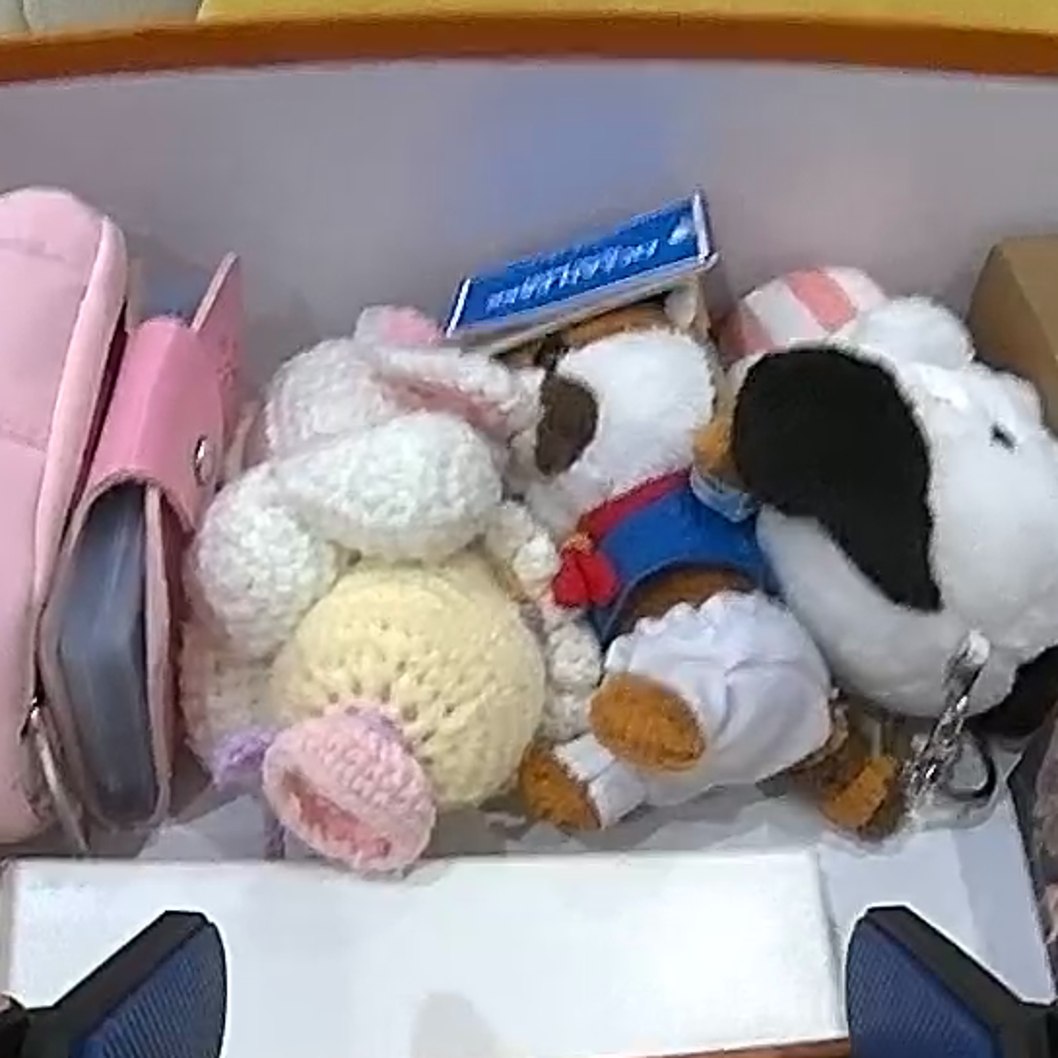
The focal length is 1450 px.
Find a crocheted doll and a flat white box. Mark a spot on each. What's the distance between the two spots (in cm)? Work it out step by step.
Crocheted doll: at (381, 581), depth ~ 25.6 cm
Flat white box: at (420, 946), depth ~ 24.9 cm
Difference in the image plane ~ 6.5 cm
Depth difference = 25.6 - 24.9 = 0.7 cm
Total distance = sqrt(difference in the image plane**2 + depth difference**2) = sqrt(6.5**2 + 0.7**2) = 6.5 cm
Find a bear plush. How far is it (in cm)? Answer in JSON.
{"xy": [655, 581], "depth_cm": 27.4}
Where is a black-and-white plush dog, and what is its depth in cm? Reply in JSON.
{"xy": [905, 499], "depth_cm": 26.2}
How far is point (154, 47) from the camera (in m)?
0.27
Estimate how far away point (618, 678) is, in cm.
25.4
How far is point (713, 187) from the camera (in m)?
0.31
